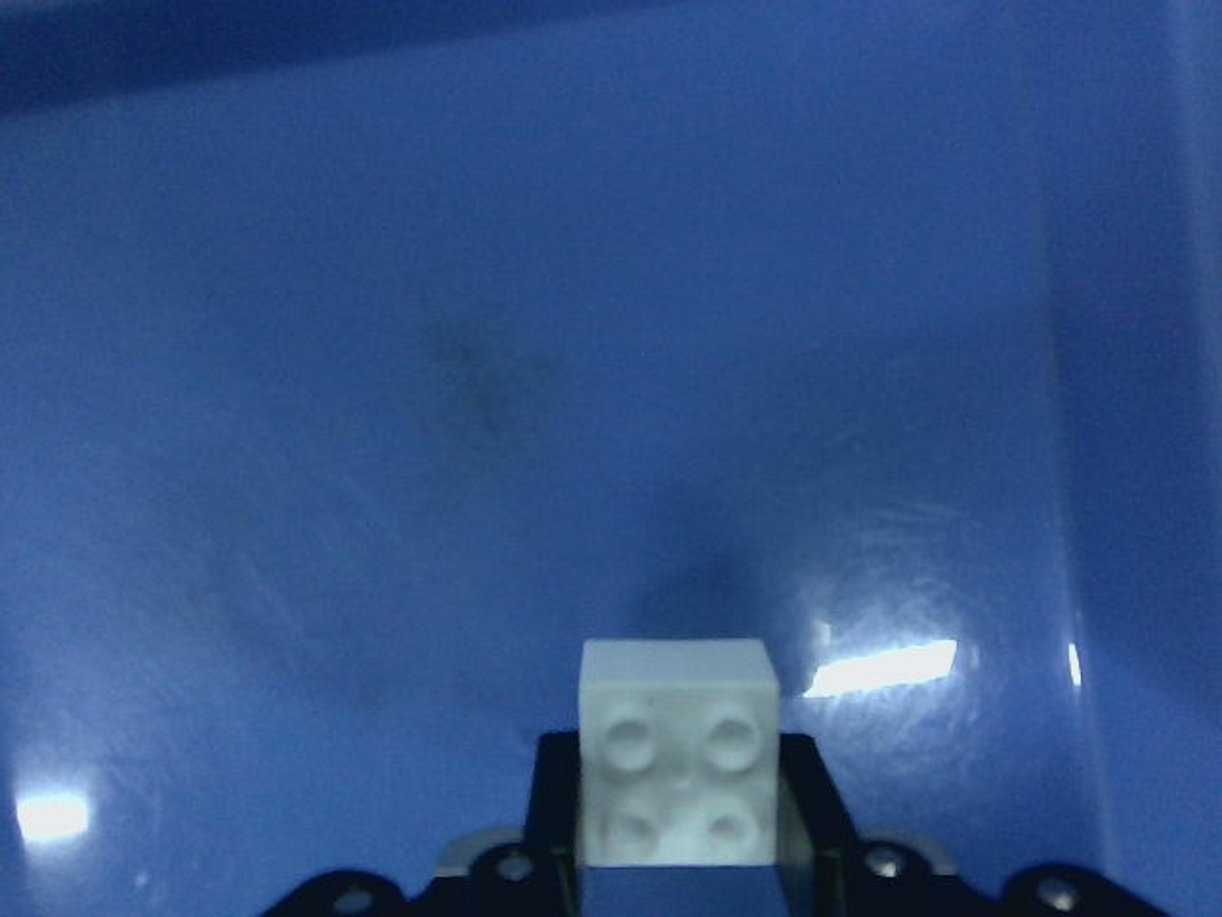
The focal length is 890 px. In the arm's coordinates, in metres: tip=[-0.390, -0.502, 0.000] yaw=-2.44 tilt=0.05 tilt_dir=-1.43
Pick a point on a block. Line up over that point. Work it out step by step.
Block: at (680, 734)
Spot straight below the gripper: (684, 779)
Offset right in the picture ≈ -0.003 m
Offset up in the picture ≈ 0.018 m
Picture right, in the arm's axes = (cos(yaw), sin(yaw)) = (cos(-2.44), sin(-2.44)) = (-0.764, -0.645)
Picture up, in the arm's axes = (-sin(yaw), cos(yaw)) = (0.645, -0.764)
Move = offset right × picture right + offset up × picture up = -0.003 × (-0.764, -0.645) + 0.018 × (0.645, -0.764) = (0.014, -0.012) m
New position = tip + move = (-0.390, -0.502) + (0.014, -0.012) = (-0.376, -0.514) m
Distance to move = √(0.014² + (-0.012)²) = 0.018 m
Lined up before the move (within 0.02 m)? 0.018 < 0.02, so yes
